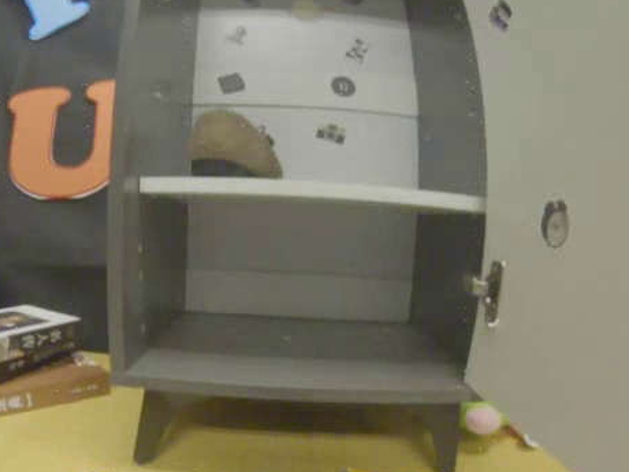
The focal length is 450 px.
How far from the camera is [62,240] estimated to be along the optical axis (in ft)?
2.595

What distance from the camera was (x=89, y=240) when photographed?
2.606 ft

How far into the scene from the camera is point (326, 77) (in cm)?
67.9

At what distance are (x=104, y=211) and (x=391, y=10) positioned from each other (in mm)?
693

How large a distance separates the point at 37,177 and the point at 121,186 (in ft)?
1.900

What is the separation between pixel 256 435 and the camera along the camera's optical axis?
0.453 meters

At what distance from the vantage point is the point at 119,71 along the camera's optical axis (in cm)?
39.2

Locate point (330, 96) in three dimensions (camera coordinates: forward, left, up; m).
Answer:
(0.678, -0.034, 0.252)

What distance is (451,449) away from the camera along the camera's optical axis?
401mm

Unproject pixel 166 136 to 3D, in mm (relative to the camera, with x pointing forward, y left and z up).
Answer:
(515, 172, 145)

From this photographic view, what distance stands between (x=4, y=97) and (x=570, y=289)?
1097mm

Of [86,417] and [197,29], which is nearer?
[86,417]

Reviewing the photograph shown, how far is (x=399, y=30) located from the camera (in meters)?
0.690

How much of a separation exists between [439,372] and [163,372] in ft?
0.906

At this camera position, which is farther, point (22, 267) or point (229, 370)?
point (22, 267)

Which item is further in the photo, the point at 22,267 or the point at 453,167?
the point at 22,267

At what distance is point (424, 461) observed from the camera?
1.393ft
